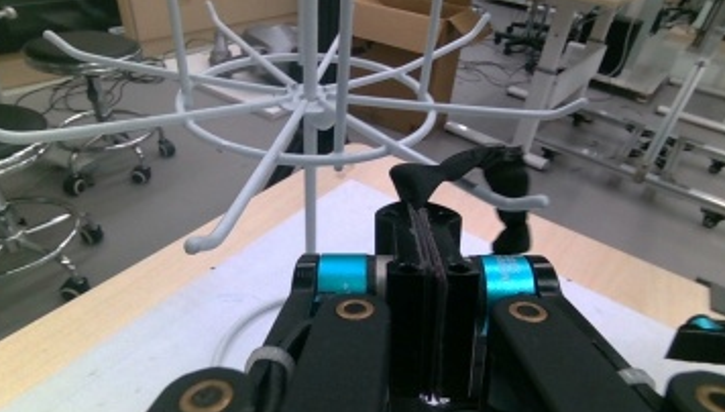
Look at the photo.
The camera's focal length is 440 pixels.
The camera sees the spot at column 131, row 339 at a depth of 0.312 metres.
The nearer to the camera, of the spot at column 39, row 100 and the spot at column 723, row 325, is the spot at column 723, row 325.
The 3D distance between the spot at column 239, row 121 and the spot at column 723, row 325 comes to 1.955 metres.
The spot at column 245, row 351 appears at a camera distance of 0.312 metres.
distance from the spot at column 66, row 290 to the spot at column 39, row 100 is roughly 1.267 metres
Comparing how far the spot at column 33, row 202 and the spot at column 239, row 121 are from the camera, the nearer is the spot at column 33, row 202.
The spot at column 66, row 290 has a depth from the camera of 1.139 metres.
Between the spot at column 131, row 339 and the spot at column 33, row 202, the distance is 1.196 metres.
